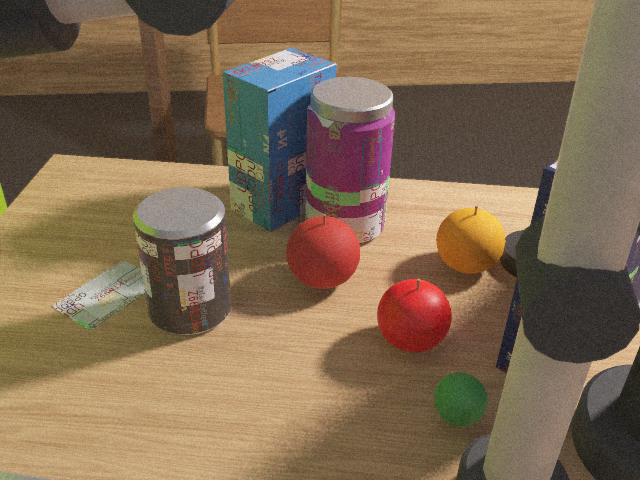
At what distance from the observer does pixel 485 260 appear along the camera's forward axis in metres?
0.65

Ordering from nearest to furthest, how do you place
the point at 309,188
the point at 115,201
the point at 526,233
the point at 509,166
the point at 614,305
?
the point at 614,305, the point at 526,233, the point at 309,188, the point at 115,201, the point at 509,166

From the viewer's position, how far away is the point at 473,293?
2.149 ft

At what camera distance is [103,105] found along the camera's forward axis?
307.9 cm

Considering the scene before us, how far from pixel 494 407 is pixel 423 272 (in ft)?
0.57

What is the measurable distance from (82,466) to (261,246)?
0.29m

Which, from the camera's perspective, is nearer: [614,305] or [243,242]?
[614,305]

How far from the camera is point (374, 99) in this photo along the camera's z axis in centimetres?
64.1

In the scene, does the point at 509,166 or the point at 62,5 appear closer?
the point at 62,5

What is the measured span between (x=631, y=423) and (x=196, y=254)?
341 mm

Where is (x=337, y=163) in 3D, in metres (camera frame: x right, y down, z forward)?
(0.017, -0.072, 0.652)

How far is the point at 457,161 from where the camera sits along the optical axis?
2.74m

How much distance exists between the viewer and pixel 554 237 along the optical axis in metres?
0.33

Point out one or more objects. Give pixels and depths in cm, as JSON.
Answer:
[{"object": "box", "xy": [270, 134], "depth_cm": 66.4}, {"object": "jar", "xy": [350, 153], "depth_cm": 64.4}]

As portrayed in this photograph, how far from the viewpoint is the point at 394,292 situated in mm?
571

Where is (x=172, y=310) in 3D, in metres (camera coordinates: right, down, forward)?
(-0.124, 0.059, 0.579)

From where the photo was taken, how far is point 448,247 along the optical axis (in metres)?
0.65

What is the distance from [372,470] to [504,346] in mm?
152
